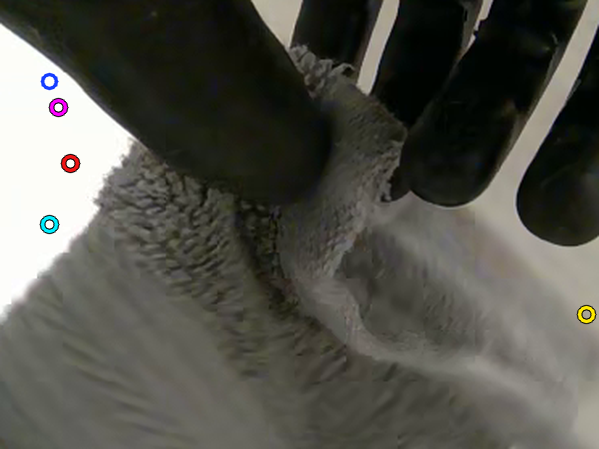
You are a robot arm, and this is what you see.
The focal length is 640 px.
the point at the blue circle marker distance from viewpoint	574 mm
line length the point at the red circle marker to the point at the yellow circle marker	444 mm
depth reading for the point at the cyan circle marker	463 mm
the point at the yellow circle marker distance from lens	528 mm
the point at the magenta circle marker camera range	560 mm
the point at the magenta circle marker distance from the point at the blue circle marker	31 mm
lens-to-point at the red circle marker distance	512 mm
